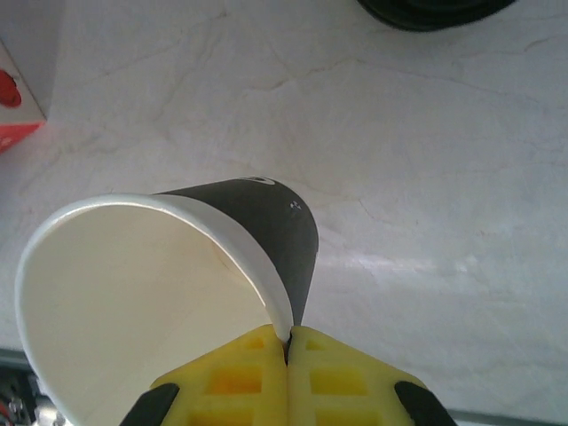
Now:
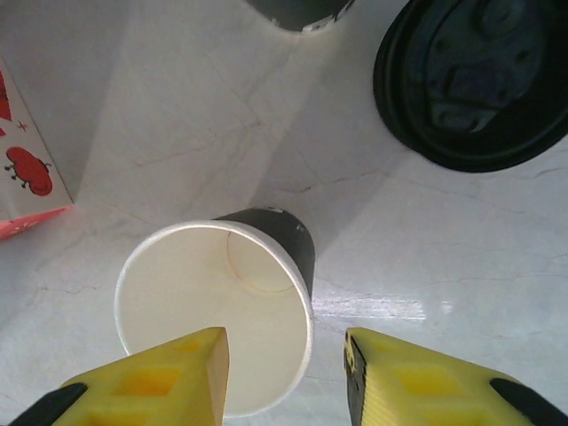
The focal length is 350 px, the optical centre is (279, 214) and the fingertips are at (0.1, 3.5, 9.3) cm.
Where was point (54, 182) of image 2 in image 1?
[23, 95]
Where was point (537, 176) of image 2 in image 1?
[526, 49]
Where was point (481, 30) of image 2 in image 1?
out of view
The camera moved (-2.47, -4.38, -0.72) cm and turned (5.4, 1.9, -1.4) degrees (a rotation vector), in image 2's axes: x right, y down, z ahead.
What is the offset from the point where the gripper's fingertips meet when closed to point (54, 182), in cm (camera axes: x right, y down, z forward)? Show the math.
Match in image 1: (23, 95)
Lens distortion: small
Corrected for the turn = (23, 95) rotated by (-5.4, -1.9, 1.4) degrees = (15, 122)
Shift in y = 122 - 182 = -60 px
Pixels from centre = 122 - 214 = -92 px
Depth = (focal length * move down - pixels from centre * move ahead) / shift = (350 * (-4.38) - (-92) * (-0.72)) / (-60) = (-1533 - 66.24) / (-60) = -1599.24 / (-60) = 26.7 cm
Right of the camera: about -17.4 cm
Down from the camera: about -2.5 cm
Offset = (right, down, depth) - fingertips = (-17.4, -2.5, 26.7) - (0.1, 3.5, 9.3) = (-17.5, -6.0, 17.4) cm
Between the fingers? no
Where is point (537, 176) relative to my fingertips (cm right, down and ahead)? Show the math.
Match in image 1: (526, 49)
Lens distortion: small
Corrected for the turn = (526, 49) rotated by (-5.4, -1.9, 1.4) degrees = (504, 96)
Shift in y = 96 - 176 = -80 px
Pixels from centre = 96 - 214 = -118 px
Depth = (focal length * move down - pixels from centre * move ahead) / shift = (350 * (-4.38) - (-118) * (-0.72)) / (-80) = (-1533 - 84.96) / (-80) = -1617.96 / (-80) = 20.2 cm
Right of the camera: about 15.1 cm
Down from the camera: about -2.2 cm
Offset = (right, down, depth) - fingertips = (15.1, -2.2, 20.2) - (0.1, 3.5, 9.3) = (15.0, -5.7, 10.9) cm
Between the fingers? no
